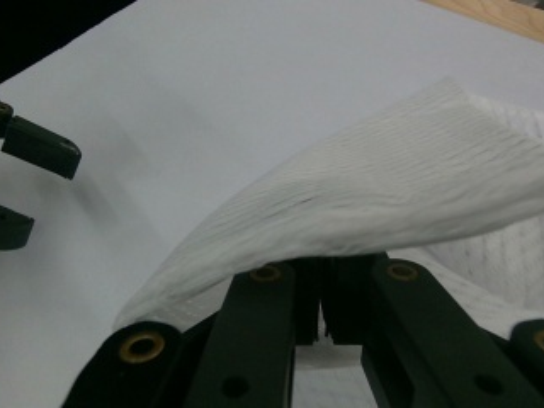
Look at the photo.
i need the depth for the surface at (230, 116)
Answer:
27.7 cm
Along the viewing direction, how far away is the surface at (215, 107)?
Answer:
28.6 cm
How far does the surface at (79, 339) sit from the surface at (269, 347)?
Answer:
18.7 cm
